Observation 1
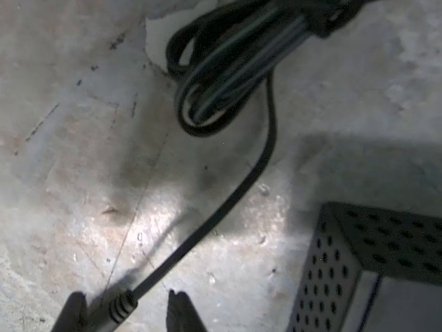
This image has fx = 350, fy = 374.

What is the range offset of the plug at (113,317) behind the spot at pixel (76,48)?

About 3.9 cm

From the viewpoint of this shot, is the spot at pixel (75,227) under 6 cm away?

No

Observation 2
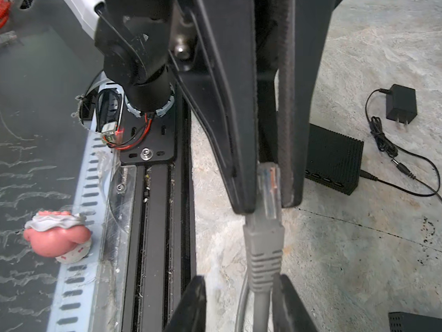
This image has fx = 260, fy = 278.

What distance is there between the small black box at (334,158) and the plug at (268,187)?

About 27.2 cm

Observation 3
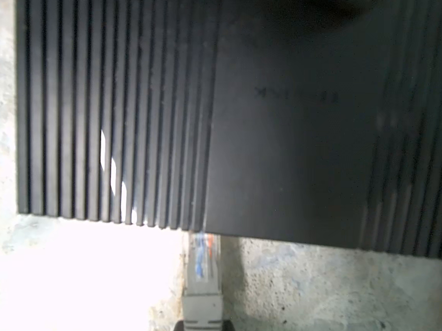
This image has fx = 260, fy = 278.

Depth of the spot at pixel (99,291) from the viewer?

About 9.4 cm

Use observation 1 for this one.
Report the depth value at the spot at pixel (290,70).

About 9.1 cm

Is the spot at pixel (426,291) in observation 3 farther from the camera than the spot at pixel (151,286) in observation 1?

No

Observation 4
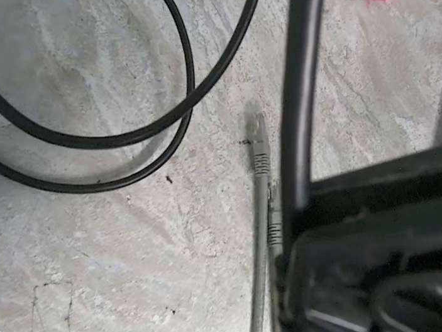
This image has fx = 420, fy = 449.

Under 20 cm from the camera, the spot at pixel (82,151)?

No

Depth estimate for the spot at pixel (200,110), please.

About 30.3 cm

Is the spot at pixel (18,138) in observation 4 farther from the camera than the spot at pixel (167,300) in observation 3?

Yes

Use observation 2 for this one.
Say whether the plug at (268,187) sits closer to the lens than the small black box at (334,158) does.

Yes

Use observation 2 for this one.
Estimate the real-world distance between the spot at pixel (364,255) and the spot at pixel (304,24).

About 29.9 cm

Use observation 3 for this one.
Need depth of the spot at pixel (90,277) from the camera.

About 9.4 cm

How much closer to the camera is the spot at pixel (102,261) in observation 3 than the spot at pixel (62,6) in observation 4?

20.0 cm

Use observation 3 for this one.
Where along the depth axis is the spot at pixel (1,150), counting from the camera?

About 9.3 cm

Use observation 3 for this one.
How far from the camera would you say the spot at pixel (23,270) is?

About 9.5 cm

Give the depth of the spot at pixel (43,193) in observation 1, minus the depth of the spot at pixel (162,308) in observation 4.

-16.4 cm

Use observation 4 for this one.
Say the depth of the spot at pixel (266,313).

About 28.4 cm

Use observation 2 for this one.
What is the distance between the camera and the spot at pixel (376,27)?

About 48.9 cm

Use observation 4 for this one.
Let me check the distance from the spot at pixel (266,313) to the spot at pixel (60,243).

About 13.1 cm

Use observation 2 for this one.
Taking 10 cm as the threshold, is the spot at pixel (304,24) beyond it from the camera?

No

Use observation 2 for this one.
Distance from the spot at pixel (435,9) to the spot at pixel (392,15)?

About 11.1 cm

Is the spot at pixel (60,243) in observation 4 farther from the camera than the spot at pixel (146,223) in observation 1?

Yes

